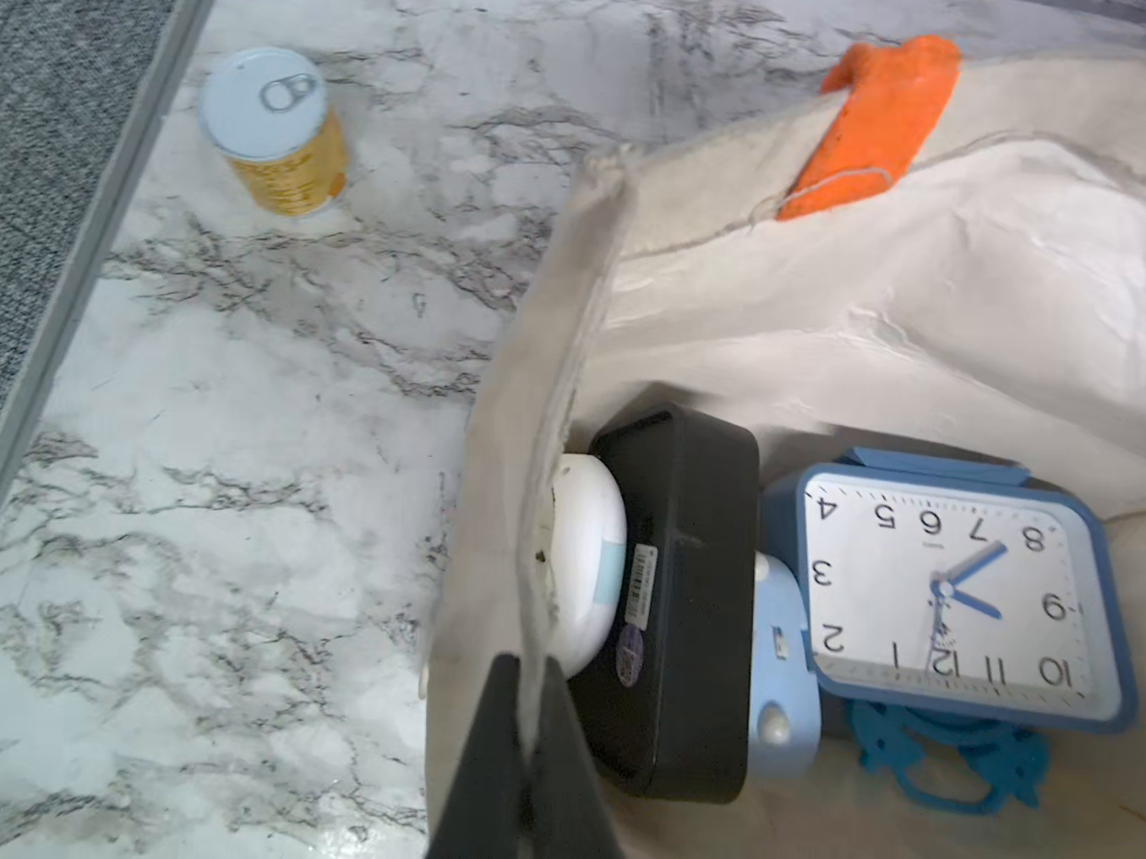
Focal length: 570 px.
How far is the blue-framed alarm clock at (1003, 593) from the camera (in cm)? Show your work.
Real size ≈ 12.2 cm
Edge pixels: (792, 569), (1118, 607)
Size in pixels = √((1118 − 792)² + (607 − 569)²) = 328 px
Distance = focal length × real size / size in pixels = 570 × 12.2 / 328 = 21.2 cm
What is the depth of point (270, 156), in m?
0.325
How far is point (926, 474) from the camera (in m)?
0.223
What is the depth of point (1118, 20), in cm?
45.4
